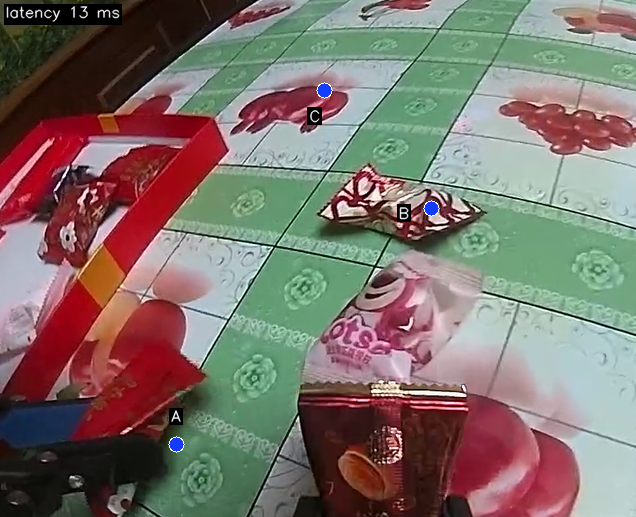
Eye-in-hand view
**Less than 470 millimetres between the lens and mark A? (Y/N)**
Y

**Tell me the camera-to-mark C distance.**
About 358 millimetres

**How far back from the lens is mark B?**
About 215 millimetres

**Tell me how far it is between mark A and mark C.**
About 267 millimetres

